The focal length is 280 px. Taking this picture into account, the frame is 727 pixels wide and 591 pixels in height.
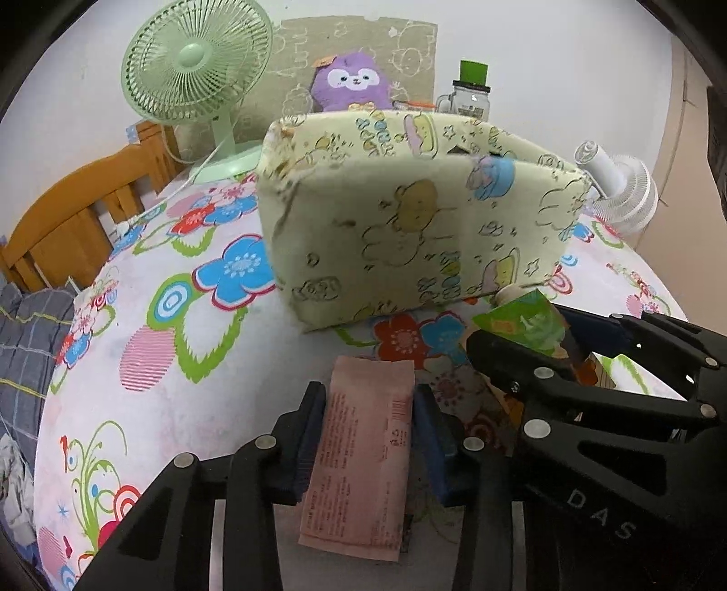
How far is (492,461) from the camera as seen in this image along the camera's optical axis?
0.07m

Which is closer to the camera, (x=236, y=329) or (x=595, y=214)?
(x=236, y=329)

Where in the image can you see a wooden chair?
[77, 213]

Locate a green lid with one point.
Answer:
(474, 73)

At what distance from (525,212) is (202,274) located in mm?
235

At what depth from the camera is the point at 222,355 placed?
0.503ft

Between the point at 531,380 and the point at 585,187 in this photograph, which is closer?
the point at 531,380

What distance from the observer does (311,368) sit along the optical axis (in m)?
0.15

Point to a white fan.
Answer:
[622,191]

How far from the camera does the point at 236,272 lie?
20.2 centimetres

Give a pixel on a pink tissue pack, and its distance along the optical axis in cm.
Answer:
(364,459), 10.1 cm

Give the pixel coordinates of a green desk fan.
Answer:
[195,68]

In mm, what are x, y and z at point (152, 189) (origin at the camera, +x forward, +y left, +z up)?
(451, 490, 294)

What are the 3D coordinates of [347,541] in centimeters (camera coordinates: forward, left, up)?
(8.0, 0.7, -8.4)

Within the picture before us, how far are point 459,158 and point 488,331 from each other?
7.5cm

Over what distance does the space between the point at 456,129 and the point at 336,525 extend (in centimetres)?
30.8

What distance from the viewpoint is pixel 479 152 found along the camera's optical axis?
0.21 m

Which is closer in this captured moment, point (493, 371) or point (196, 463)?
point (196, 463)

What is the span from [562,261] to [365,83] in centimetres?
41.6

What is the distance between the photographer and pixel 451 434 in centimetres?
8.2

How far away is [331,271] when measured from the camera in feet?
0.40

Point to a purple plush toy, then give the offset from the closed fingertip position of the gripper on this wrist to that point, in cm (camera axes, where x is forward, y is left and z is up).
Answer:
[351,81], offset (21.5, 2.5, 43.5)

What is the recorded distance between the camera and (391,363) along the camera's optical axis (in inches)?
5.27
